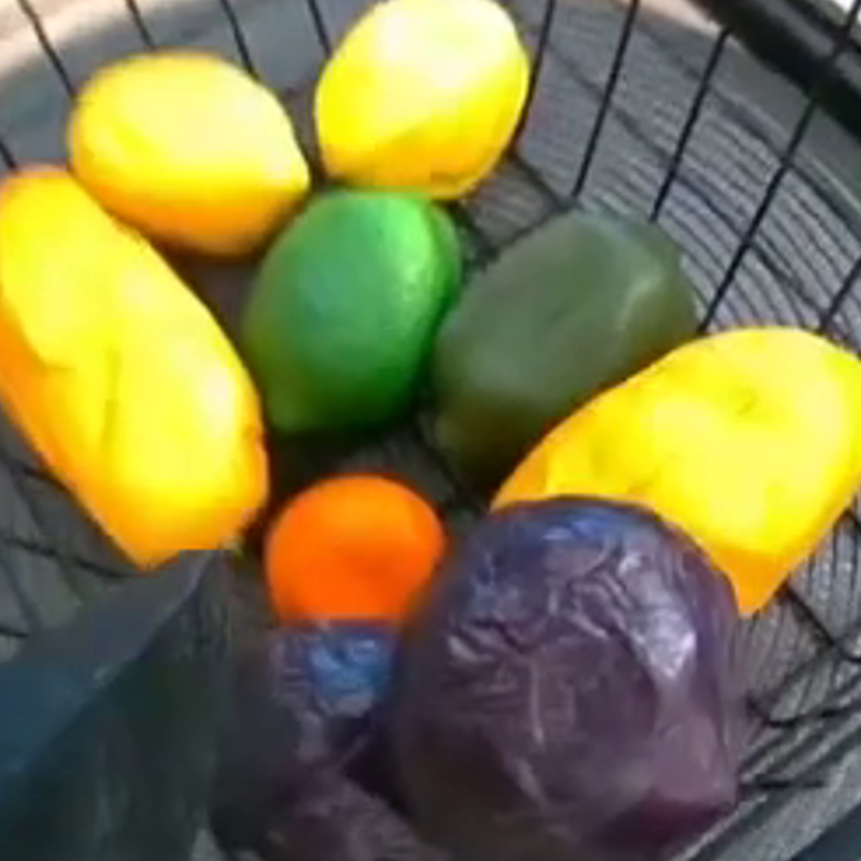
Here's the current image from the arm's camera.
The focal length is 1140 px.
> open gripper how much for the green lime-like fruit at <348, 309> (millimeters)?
49 millimeters
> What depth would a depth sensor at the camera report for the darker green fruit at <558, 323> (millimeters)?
268 millimeters
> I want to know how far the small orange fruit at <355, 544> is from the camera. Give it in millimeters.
259 millimeters
